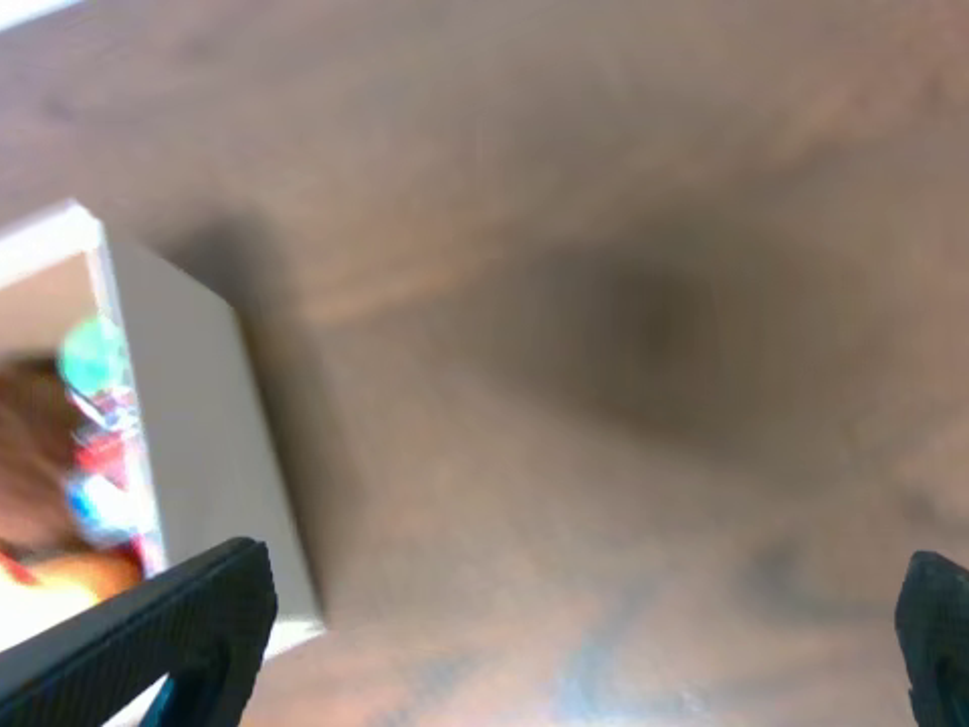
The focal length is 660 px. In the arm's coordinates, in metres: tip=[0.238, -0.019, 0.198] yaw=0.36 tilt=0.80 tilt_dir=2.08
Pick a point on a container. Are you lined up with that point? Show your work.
Container: at (188, 427)
Going straight down, the gripper lands at: (646, 609)
Offset right in the picture: about -0.181 m
Offset up in the picture: about 0.066 m
Picture right, in the arm's axes = (cos(yaw), sin(yaw)) = (cos(0.36), sin(0.36)) = (0.936, 0.352)
Picture up, in the arm's axes = (-sin(yaw), cos(yaw)) = (-0.352, 0.936)
Move = offset right * picture right + offset up * picture up = -0.181 * (0.936, 0.352) + 0.066 * (-0.352, 0.936) = (-0.193, -0.002) m
Target = tip + move = (0.238, -0.019) + (-0.193, -0.002) = (0.045, -0.021) m
Distance to move = sqrt((-0.193)^2 + (-0.002)^2) = 0.193 m
Lined up (within 0.02 m)? 0.193 >= 0.02, so no
